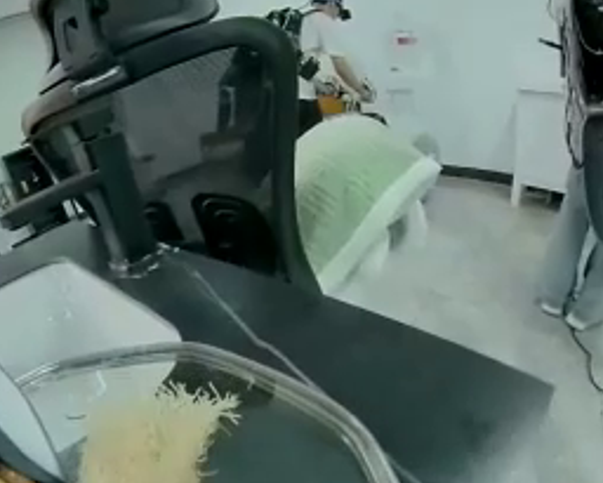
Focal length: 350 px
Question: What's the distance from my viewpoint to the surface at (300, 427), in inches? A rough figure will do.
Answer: I'd estimate 7 inches.

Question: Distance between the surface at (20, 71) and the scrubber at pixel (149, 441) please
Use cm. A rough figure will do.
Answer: The distance is about 450 centimetres.

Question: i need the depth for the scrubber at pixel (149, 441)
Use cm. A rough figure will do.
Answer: Looks like 10 centimetres.

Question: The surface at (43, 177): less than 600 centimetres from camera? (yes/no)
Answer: yes

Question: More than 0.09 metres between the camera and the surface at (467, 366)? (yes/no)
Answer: yes

